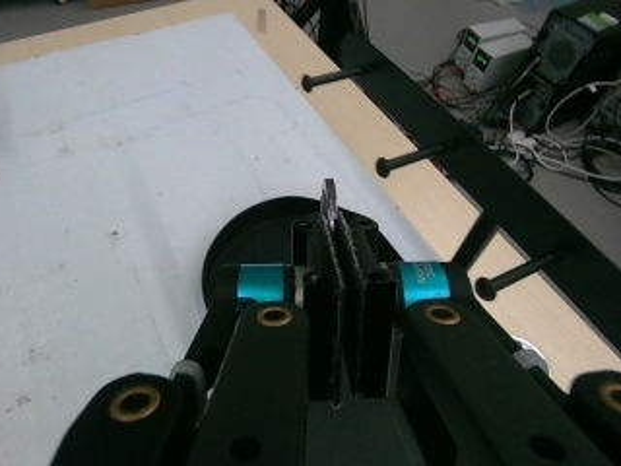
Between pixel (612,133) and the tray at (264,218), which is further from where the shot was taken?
pixel (612,133)
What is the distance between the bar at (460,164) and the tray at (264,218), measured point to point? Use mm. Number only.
212
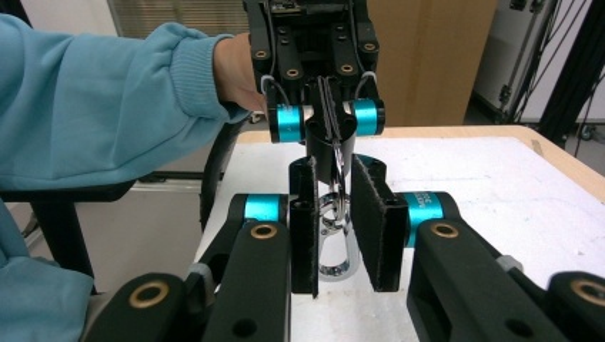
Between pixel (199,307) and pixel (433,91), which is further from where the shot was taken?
pixel (433,91)
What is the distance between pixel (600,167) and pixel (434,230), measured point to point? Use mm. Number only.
2347
